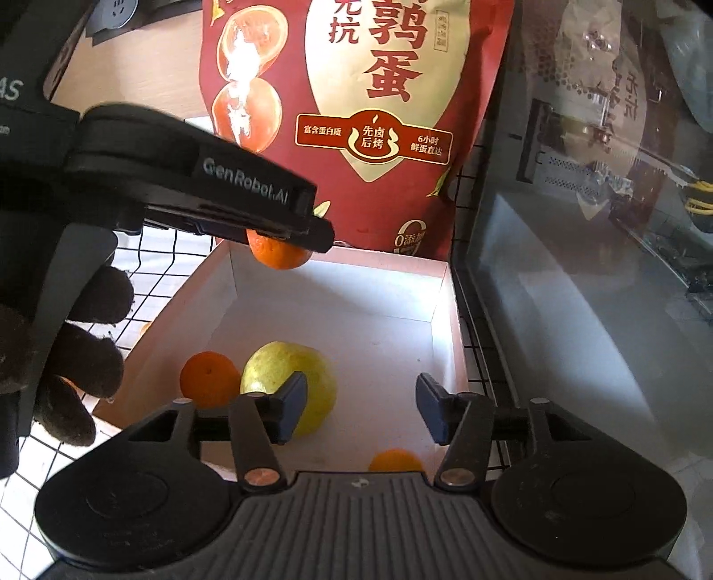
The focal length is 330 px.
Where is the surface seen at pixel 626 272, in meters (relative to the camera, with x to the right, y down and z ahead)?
(0.166, -0.017, 0.157)

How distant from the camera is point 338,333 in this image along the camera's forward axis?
28.4 cm

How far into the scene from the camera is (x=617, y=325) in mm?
124

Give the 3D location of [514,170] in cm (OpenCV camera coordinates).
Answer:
(14.6, -12.2, 27.3)

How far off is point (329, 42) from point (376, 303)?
0.723 ft

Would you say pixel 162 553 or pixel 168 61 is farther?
pixel 168 61

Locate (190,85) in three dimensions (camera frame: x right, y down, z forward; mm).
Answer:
(-199, -251, 292)

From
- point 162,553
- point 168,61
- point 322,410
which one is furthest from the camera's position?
point 168,61

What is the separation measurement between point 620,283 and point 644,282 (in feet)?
0.066

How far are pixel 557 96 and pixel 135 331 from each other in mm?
442

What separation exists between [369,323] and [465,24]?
0.262 m

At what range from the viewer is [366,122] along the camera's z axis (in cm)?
21.6

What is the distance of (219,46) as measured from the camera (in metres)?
0.208

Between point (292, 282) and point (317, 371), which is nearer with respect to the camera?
point (317, 371)

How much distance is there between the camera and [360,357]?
10.45 inches

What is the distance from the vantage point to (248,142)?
246 mm

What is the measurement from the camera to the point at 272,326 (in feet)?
0.923

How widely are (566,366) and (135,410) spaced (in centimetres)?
24.8

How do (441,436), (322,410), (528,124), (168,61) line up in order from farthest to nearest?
(168,61), (528,124), (322,410), (441,436)

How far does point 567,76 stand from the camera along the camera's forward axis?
18.3 cm

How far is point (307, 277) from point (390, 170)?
0.374 ft

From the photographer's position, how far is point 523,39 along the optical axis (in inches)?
7.18

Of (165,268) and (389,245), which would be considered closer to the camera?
(389,245)
